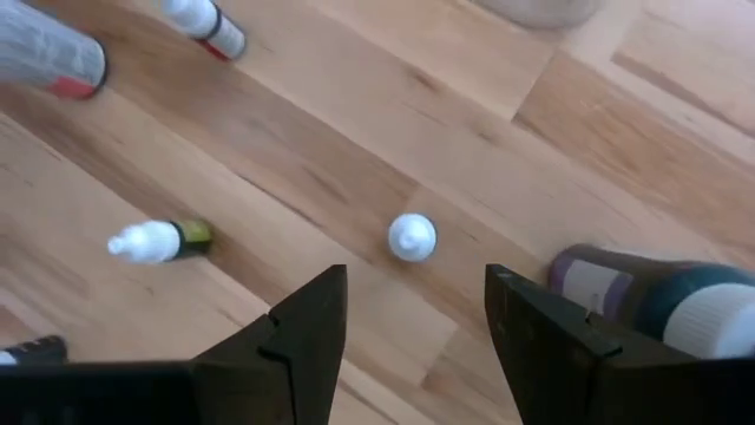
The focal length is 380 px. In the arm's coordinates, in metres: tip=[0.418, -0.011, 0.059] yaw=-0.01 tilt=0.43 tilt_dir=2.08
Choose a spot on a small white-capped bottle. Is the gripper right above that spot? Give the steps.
Small white-capped bottle: at (412, 236)
Going straight down, the gripper lands at: (436, 257)
Offset right in the picture ≈ -0.005 m
Offset up in the picture ≈ 0.011 m
Picture right, in the arm's axes = (cos(yaw), sin(yaw)) = (cos(-0.01), sin(-0.01)) = (1.000, -0.010)
Picture up, in the arm's axes = (-sin(yaw), cos(yaw)) = (0.010, 1.000)
Move = offset right × picture right + offset up × picture up = -0.005 × (1.000, -0.010) + 0.011 × (0.010, 1.000) = (-0.005, 0.011) m
New position = tip + move = (0.418, -0.011) + (-0.005, 0.011) = (0.413, 0.000) m
Length of the move = √((-0.005)² + 0.011²) = 0.012 m
Lined up (within 0.02 m)? 0.012 < 0.02, so yes
